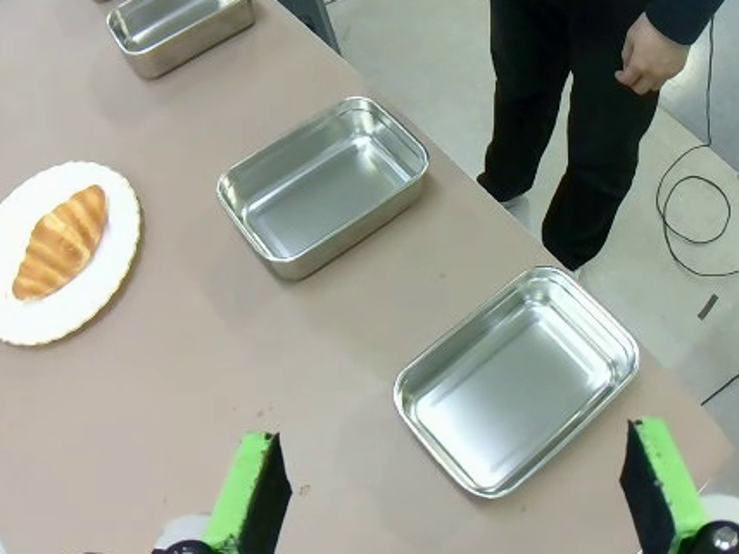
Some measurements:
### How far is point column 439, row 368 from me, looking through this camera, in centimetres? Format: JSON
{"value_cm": 51.6}

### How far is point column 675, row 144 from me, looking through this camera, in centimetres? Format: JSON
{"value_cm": 172.0}

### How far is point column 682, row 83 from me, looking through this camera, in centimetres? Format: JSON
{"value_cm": 183.1}

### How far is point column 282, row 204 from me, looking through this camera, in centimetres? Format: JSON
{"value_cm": 63.0}

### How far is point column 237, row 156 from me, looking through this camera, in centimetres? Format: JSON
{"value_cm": 67.1}

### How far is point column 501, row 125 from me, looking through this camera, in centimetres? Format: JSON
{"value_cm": 137.0}

